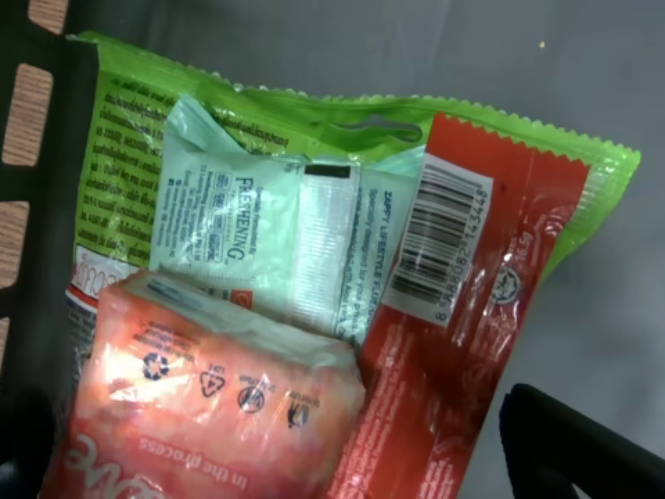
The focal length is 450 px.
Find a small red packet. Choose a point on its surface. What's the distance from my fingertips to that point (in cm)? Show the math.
Where the fingertips would meet: pixel (275, 410), depth ≈ 9.5 cm
Small red packet: pixel (498, 189), depth ≈ 10.2 cm
Ahead = object depth - fingertip depth = 10.2 - 9.5 = 0.7 cm
Right of the fingertips ≈ 5.1 cm
Down from the fingertips ≈ -4.8 cm
Total distance = √(ahead² + right² + down²) = √(0.7² + 5.1² + (-4.8)²) = 7.0 cm
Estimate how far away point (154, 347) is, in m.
0.080
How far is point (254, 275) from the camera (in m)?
0.112
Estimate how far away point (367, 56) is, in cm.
13.9
